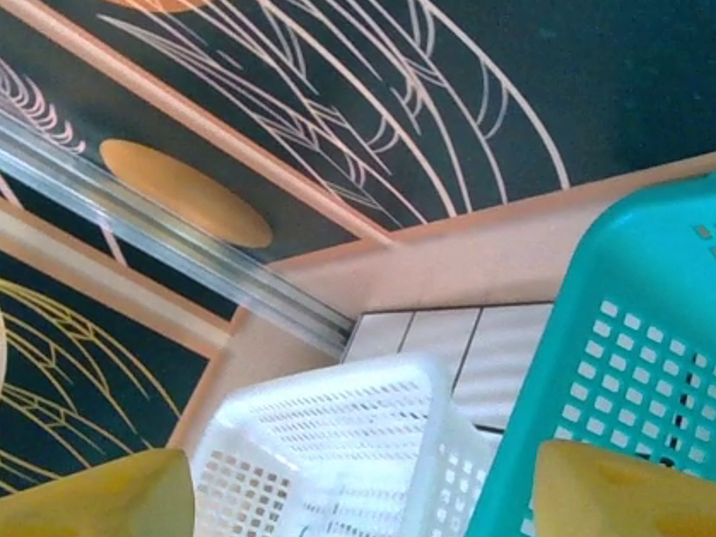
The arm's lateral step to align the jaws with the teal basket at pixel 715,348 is 0.176 metres to the right.
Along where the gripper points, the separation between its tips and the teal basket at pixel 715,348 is 0.197 metres.
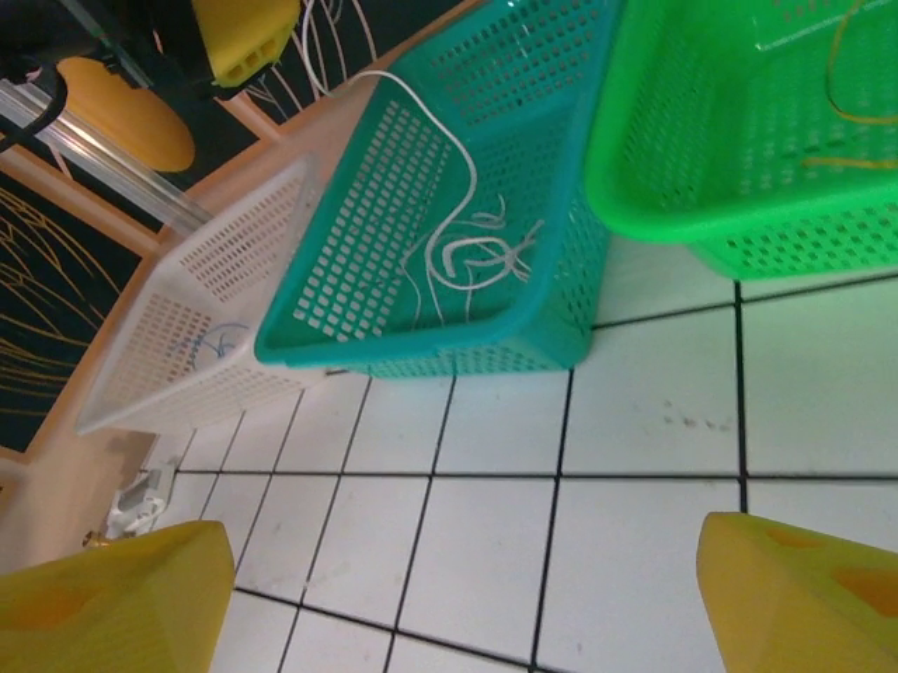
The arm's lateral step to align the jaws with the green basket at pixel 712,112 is 0.168 metres to the right.
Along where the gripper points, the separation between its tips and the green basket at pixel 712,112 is 0.319 metres.
